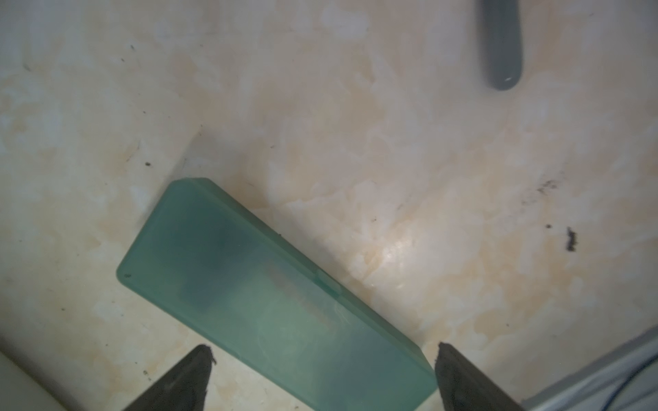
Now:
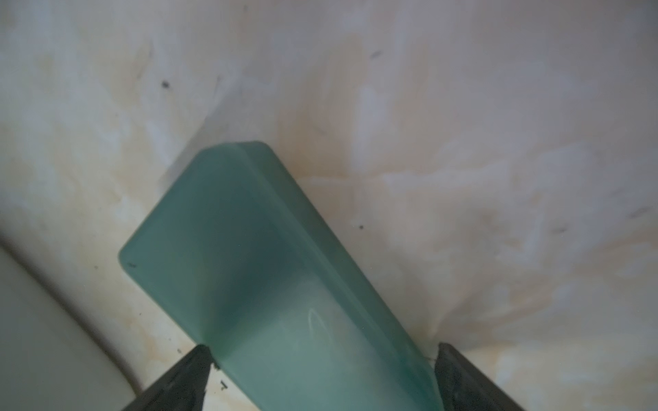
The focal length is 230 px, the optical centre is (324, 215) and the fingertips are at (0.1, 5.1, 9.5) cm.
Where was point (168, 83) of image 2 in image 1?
[150, 163]
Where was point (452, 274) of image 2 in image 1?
[346, 248]
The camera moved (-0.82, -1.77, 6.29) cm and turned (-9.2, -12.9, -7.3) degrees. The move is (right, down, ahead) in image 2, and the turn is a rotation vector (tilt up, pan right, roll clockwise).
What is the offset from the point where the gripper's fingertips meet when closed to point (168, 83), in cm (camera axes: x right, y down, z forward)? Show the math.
Same point in image 1: (150, 163)
Lens distortion: small
Without the rotation = (150, 163) rotated by (9.2, 12.9, 7.3) degrees = (223, 114)
Disparity in x = 223 - 168 = 55 px
Pixels from centre = 223 - 324 = -101 px
Depth = (focal length * move right - pixels from centre * move ahead) / disparity = (230 * (-0.82) - (-101) * 6.29) / 55 = (-188.6 - (-635.29)) / 55 = 446.69 / 55 = 8.1 cm
Right of the camera ≈ -5.5 cm
Down from the camera ≈ -4.4 cm
From the fingertips = (right, down, depth) - fingertips = (-5.5, -4.4, 8.1) - (0.1, 5.1, 9.5) = (-5.6, -9.5, -1.4) cm
Is that point where the fingertips would close? no
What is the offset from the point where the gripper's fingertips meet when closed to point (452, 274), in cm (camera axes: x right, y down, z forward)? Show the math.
Same point in image 1: (346, 248)
Lens distortion: small
Without the rotation = (346, 248) rotated by (9.2, 12.9, 7.3) degrees = (398, 217)
Disparity in y = 217 - 274 = -57 px
Pixels from centre = 217 - 215 = 2 px
Depth = (focal length * move down - pixels from centre * move ahead) / disparity = (230 * (-1.77) - 2 * 6.29) / (-57) = (-407.1 - 12.58) / (-57) = -419.68 / (-57) = 7.4 cm
Right of the camera ≈ 4.1 cm
Down from the camera ≈ 1.7 cm
From the fingertips = (right, down, depth) - fingertips = (4.1, 1.7, 7.4) - (0.1, 5.1, 9.5) = (4.0, -3.4, -2.1) cm
Is that point where the fingertips would close? no
